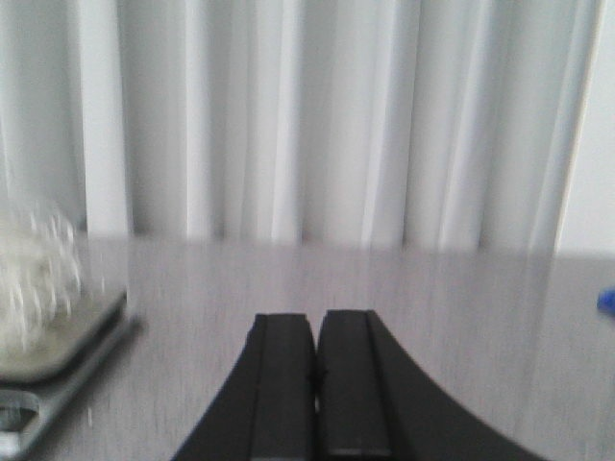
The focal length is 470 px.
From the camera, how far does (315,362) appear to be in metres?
0.093

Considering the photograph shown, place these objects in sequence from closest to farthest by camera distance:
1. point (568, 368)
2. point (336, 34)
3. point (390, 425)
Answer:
point (390, 425) → point (568, 368) → point (336, 34)

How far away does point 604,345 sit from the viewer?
1.491 ft

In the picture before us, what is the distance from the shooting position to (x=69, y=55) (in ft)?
2.284

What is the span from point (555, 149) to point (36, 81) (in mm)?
766

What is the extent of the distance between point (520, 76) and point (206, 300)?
553mm

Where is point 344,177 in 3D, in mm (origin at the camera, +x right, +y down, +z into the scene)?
(62, -66, 737)

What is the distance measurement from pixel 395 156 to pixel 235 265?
0.291 metres

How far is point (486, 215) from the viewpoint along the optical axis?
758mm

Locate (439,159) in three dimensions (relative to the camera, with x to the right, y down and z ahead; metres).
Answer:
(0.207, -0.091, 0.728)

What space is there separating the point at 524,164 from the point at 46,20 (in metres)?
0.731

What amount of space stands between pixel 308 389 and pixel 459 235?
0.706 metres

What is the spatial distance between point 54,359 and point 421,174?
56.8 cm

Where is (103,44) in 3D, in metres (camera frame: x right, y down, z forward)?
(-0.276, -0.240, 0.654)

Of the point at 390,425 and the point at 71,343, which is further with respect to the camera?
the point at 71,343

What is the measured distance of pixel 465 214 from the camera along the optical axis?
0.738 meters

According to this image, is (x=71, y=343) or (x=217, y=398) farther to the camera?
(x=71, y=343)

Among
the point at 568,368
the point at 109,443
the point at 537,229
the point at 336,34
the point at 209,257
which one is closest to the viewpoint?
the point at 109,443

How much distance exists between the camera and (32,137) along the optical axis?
0.695 metres

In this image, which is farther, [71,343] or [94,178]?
[94,178]

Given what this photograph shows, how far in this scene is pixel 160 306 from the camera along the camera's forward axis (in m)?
0.487

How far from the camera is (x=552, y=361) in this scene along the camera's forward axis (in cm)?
42.0

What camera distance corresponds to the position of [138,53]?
68.2 cm
